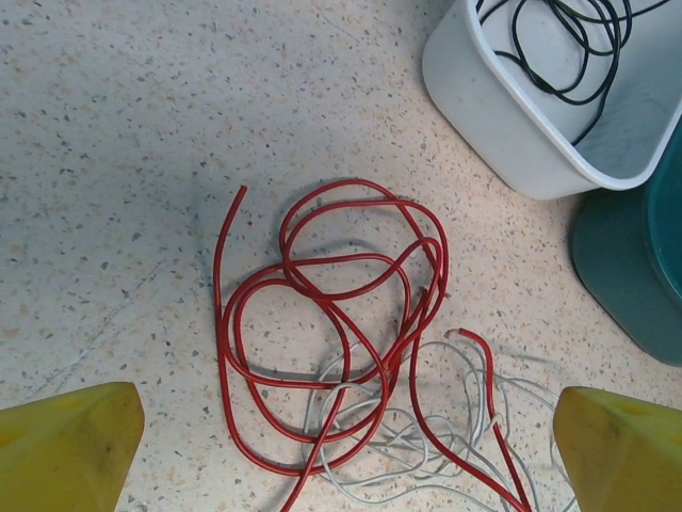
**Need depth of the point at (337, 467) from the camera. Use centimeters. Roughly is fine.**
21 cm

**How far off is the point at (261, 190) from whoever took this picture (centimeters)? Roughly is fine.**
22 cm

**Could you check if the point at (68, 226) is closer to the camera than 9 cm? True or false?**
False

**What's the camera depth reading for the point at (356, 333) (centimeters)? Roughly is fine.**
20 cm

